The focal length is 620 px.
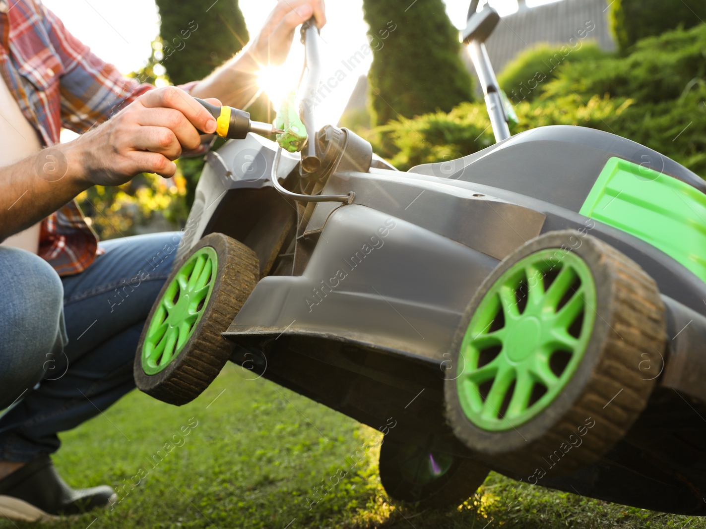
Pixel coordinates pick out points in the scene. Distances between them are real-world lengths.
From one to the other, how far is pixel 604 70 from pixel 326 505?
4319 mm

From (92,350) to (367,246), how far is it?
1413 mm

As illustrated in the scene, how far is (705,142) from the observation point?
3547 mm

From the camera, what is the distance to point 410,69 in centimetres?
591

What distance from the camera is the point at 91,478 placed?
2.43 meters

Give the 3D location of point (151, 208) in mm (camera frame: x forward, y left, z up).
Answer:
(13567, 4423, 1220)

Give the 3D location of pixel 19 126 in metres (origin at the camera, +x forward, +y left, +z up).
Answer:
(1.90, 1.03, 0.42)

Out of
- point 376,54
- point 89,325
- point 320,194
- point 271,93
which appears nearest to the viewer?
point 320,194

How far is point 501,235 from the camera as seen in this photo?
3.16 feet

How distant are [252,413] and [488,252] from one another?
7.62 ft

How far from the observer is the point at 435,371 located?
0.97 meters

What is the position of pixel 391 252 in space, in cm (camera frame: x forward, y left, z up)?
(102, -6, 2)

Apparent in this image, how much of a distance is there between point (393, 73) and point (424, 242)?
5211mm

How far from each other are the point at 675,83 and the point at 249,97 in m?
3.71

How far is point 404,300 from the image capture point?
965 millimetres

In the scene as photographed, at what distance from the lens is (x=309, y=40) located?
1.59 metres

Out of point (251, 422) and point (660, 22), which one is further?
point (660, 22)

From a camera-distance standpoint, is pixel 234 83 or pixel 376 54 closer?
pixel 234 83

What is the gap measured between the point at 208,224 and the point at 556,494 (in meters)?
1.17

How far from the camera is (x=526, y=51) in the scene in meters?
12.8

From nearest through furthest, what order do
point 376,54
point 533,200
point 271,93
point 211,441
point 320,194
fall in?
point 533,200 → point 320,194 → point 271,93 → point 211,441 → point 376,54

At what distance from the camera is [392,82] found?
19.2 ft

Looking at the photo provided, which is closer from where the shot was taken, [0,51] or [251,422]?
[0,51]
